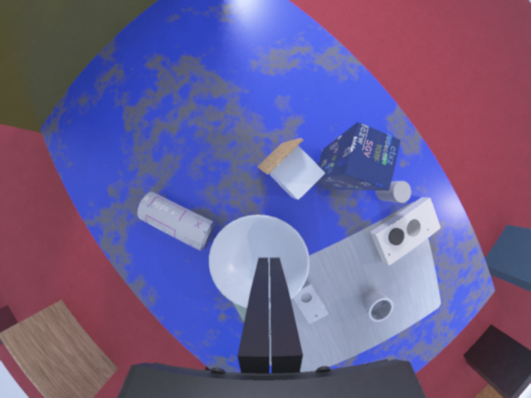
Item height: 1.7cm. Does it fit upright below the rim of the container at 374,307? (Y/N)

Y

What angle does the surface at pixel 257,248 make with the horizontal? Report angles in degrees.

0

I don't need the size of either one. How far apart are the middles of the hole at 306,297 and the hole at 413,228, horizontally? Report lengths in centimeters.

23.2

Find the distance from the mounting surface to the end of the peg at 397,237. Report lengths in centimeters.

0.7

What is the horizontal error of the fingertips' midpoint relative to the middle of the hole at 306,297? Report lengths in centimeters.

16.1

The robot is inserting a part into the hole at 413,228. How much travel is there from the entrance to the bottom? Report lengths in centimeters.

2.5

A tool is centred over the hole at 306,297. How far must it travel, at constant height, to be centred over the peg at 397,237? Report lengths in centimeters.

19.2

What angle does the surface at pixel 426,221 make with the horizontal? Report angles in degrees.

0

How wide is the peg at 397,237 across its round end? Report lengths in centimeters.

3.1

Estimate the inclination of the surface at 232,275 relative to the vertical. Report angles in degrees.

45

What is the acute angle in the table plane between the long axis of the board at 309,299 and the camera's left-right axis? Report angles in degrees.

60

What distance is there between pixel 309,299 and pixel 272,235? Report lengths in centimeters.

13.9

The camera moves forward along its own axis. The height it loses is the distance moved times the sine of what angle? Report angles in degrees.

87

